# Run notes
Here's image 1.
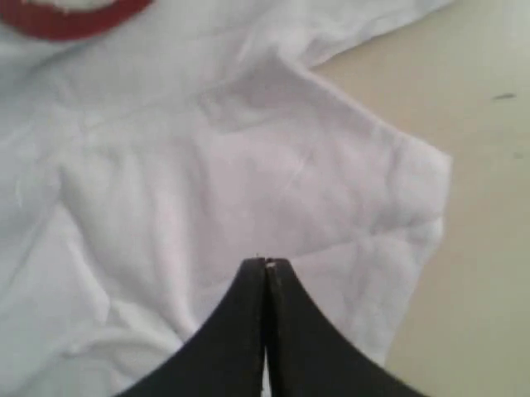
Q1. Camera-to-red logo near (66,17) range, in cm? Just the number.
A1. 17.8

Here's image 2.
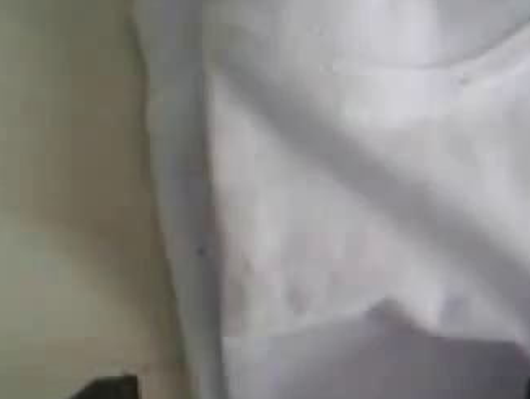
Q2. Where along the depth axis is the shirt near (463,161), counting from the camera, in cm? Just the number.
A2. 16.1

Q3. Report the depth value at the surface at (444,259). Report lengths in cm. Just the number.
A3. 16.0

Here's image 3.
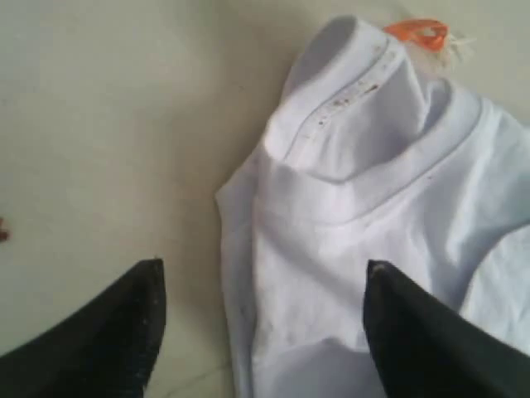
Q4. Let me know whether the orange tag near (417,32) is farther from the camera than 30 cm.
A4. No.

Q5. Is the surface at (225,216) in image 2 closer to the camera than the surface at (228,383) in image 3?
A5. Yes.

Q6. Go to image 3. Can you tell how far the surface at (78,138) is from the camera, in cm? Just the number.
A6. 15.2

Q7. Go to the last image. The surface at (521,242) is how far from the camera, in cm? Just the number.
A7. 20.9

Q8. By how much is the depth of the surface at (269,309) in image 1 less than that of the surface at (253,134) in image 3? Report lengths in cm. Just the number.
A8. 8.5

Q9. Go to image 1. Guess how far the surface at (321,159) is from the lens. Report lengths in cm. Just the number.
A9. 20.1

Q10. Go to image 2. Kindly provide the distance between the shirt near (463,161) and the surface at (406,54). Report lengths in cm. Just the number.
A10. 2.4

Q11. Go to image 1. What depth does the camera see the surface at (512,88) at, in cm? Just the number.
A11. 22.1

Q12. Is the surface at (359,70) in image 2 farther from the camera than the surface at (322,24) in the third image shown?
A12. No.

